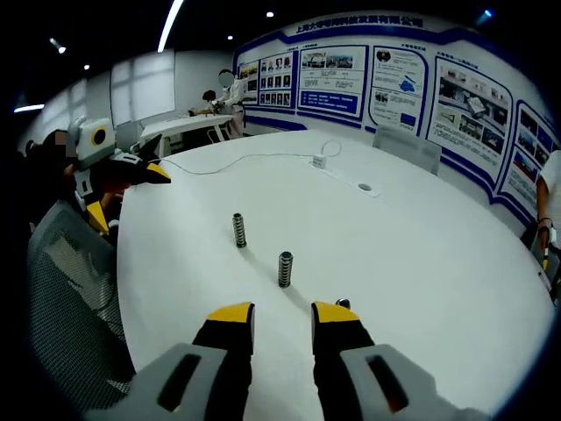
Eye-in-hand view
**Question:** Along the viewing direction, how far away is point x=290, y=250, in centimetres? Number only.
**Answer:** 28.3

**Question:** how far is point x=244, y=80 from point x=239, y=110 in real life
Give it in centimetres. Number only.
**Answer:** 196.3

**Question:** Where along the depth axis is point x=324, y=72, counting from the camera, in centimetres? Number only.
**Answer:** 195.0

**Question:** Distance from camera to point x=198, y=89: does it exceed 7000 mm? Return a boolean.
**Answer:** False

